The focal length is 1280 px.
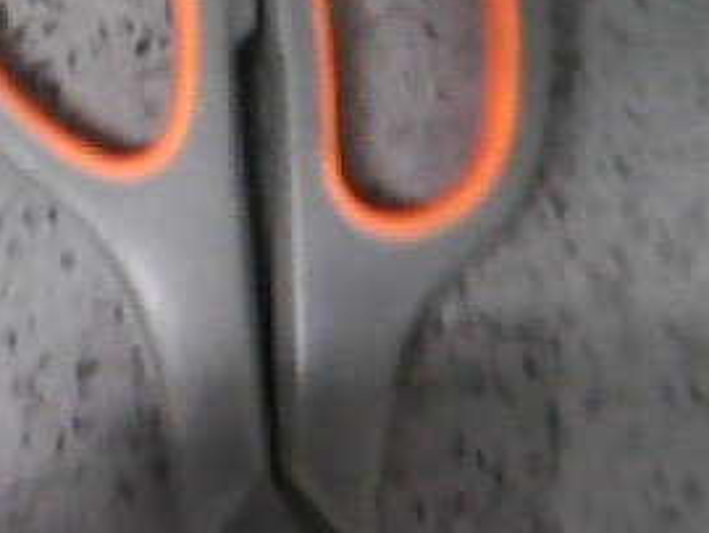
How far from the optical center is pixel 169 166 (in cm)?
15.3

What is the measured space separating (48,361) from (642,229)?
7.9 centimetres

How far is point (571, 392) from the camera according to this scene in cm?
17.3

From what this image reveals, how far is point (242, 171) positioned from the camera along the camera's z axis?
158mm

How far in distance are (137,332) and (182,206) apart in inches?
0.71

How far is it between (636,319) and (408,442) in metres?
0.034

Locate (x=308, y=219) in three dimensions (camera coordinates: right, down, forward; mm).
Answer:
(-6, -6, 157)

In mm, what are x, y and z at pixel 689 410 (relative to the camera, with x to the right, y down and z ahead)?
(43, 19, 175)

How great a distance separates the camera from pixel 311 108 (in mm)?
158

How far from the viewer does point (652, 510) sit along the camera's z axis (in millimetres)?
174

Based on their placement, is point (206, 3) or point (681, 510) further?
point (681, 510)

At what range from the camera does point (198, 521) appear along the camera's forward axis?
0.156 m

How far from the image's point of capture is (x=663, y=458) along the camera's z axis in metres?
0.175

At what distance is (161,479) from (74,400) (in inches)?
0.59

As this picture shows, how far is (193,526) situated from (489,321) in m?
0.047

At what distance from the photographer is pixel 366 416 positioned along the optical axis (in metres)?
0.160

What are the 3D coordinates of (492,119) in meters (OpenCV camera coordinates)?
(0.017, -0.018, 0.162)

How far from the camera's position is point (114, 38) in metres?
0.158
